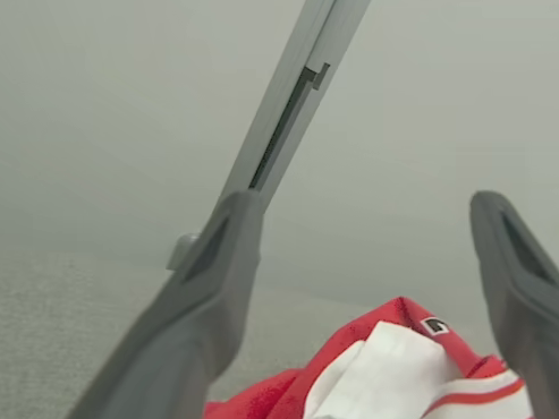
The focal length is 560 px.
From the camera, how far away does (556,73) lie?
70.5 cm

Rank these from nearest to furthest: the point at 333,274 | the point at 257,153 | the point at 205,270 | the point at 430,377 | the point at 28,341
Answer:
1. the point at 205,270
2. the point at 430,377
3. the point at 28,341
4. the point at 257,153
5. the point at 333,274

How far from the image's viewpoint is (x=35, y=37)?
58.8cm

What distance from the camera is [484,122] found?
727mm

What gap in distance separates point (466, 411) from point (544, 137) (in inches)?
26.56

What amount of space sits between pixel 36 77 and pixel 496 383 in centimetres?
55.9

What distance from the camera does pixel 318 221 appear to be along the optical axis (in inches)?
30.07

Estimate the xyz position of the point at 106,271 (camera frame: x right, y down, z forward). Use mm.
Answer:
(-115, 41, 406)

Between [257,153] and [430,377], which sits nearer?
[430,377]

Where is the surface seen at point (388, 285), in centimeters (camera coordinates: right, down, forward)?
(16.6, 11.7, 84.0)

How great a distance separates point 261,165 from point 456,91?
272 millimetres

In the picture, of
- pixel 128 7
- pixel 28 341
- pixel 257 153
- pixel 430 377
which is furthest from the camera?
pixel 257 153

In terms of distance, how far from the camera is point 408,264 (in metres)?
0.83

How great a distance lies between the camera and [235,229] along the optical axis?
96 mm

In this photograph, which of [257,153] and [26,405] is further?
[257,153]

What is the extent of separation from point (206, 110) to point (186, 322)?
593 millimetres

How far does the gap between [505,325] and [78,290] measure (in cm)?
33.4

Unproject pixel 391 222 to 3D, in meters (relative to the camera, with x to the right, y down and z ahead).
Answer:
(0.161, 0.019, 0.786)

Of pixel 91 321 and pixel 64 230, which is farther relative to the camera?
pixel 64 230

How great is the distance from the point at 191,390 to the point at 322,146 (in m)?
0.64

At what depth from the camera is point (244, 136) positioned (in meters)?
0.68

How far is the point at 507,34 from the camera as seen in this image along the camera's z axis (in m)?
0.67

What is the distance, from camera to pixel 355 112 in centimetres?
69.0
